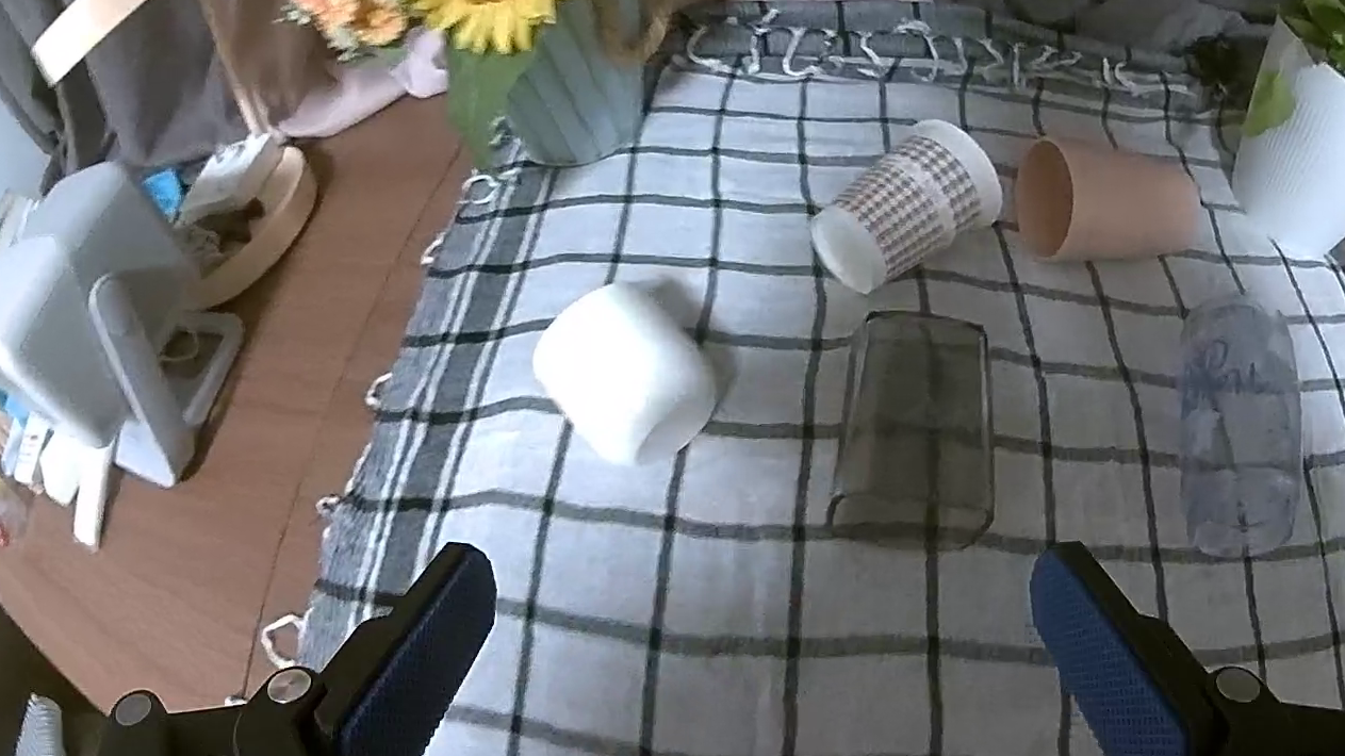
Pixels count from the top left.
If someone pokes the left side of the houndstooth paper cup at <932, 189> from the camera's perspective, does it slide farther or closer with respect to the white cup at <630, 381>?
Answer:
farther
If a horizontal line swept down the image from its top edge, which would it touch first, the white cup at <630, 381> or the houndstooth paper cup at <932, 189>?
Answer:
the houndstooth paper cup
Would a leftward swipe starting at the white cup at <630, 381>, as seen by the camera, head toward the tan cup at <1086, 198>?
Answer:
no
